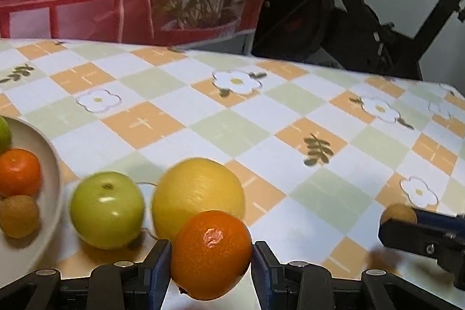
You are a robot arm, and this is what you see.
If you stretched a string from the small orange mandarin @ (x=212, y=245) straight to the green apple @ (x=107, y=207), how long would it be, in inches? Around 3.4 inches.
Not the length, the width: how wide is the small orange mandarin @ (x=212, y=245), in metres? The small orange mandarin @ (x=212, y=245): about 0.031 metres.
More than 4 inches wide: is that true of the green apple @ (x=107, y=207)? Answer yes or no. No
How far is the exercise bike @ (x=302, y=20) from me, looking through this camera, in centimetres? Estimated at 125.4 centimetres.
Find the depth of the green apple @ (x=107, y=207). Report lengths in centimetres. It's about 19.6 centimetres away.
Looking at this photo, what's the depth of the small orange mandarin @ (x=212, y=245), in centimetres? Roughly 13.5 centimetres.
